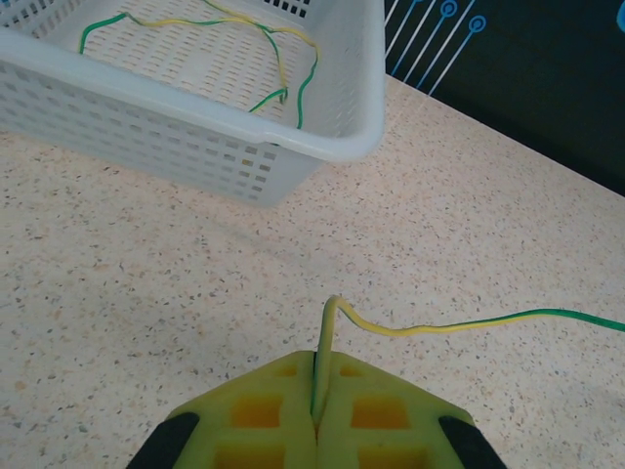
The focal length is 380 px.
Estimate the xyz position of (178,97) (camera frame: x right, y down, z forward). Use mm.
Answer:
(-59, -60, 166)

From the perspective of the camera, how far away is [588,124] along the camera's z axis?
1.536ft

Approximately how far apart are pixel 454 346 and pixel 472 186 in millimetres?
187

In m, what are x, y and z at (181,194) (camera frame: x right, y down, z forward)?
(-0.092, -0.027, 0.267)

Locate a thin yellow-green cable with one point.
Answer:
(439, 326)

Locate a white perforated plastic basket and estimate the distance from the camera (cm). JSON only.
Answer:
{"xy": [322, 148], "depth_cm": 18.2}

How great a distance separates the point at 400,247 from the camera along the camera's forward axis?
12.20 inches

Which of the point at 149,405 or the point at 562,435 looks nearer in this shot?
the point at 149,405

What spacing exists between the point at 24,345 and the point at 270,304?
12.9 centimetres

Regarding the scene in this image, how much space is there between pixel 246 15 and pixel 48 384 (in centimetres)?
39.0

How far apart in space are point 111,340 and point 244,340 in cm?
7.1

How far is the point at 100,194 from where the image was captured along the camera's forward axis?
0.805 ft

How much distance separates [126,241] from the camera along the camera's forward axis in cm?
23.4

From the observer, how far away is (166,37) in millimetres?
346

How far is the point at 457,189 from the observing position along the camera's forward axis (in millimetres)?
381

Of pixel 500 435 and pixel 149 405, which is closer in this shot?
pixel 149 405

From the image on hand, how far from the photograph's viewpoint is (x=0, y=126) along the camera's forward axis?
23.6 cm

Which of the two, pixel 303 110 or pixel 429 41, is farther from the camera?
pixel 429 41

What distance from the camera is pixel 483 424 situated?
0.814 feet
